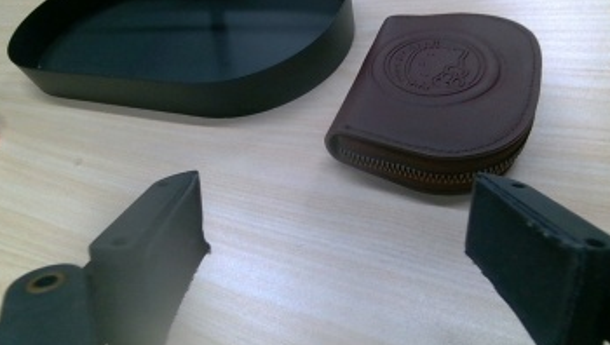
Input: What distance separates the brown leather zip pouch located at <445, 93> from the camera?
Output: Looks like 17.5 centimetres.
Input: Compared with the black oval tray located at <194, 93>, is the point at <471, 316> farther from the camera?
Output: nope
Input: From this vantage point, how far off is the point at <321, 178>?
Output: Roughly 19.6 centimetres.
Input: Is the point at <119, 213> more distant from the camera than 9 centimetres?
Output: yep
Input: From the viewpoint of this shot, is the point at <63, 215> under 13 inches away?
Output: yep
